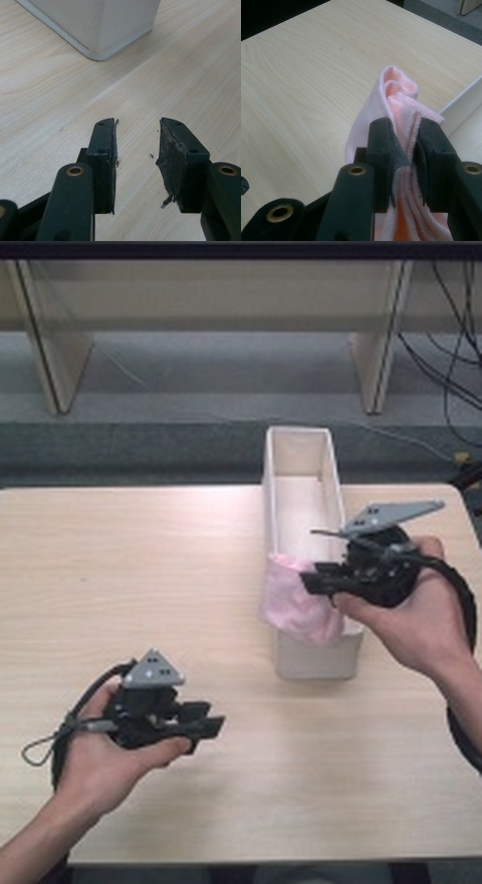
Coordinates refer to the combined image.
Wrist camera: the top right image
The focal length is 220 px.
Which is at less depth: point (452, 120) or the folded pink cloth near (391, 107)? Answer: The folded pink cloth near (391, 107)
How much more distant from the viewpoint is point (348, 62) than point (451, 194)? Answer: Approximately 35.9 cm
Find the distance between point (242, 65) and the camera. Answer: Approximately 45.8 cm
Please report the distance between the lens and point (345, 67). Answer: Approximately 42.2 cm
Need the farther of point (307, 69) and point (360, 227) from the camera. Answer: Point (307, 69)
